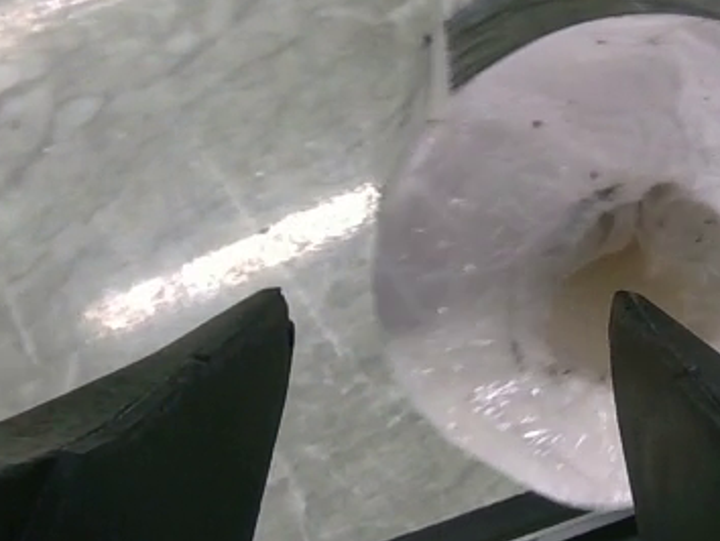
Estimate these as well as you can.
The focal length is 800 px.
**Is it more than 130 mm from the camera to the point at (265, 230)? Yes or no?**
yes

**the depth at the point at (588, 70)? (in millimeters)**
about 127 mm

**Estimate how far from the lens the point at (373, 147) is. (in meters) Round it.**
about 0.25 m

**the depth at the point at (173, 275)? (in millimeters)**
about 275 mm

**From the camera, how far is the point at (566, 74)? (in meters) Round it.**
about 0.13 m

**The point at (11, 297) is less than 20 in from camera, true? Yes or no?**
yes

